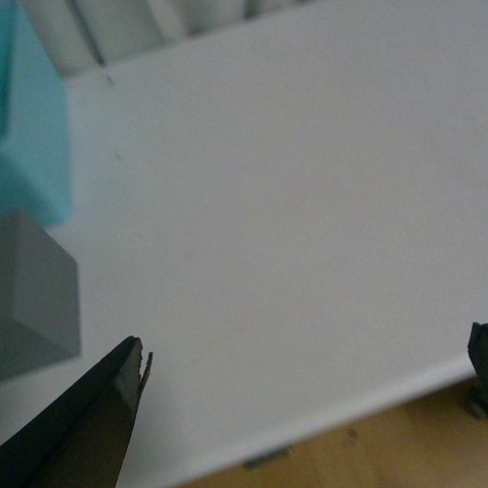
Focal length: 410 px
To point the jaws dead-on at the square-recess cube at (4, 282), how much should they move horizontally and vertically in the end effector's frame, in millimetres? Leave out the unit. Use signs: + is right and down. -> (-169, 77)
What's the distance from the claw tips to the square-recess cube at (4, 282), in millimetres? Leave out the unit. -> 229
